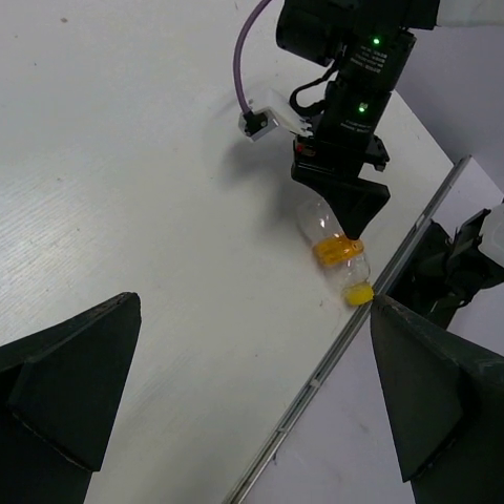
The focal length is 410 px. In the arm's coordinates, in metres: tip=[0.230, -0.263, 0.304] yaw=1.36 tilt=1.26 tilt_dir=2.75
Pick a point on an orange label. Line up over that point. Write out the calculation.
Orange label: at (335, 249)
Where the gripper would land: (118, 358)
Offset right in the picture ~ 0.224 m
Offset up in the picture ~ 0.133 m
Picture right, in the arm's axes = (cos(yaw), sin(yaw)) = (cos(1.36), sin(1.36)) = (0.209, 0.978)
Picture up, in the arm's axes = (-sin(yaw), cos(yaw)) = (-0.978, 0.209)
Move = offset right * picture right + offset up * picture up = 0.224 * (0.209, 0.978) + 0.133 * (-0.978, 0.209) = (-0.083, 0.247) m
Target = tip + move = (0.230, -0.263) + (-0.083, 0.247) = (0.147, -0.016) m
Distance to move = sqrt((-0.083)**2 + 0.247**2) = 0.261 m
Already lined up (within 0.02 m)? 0.261 >= 0.02, so no
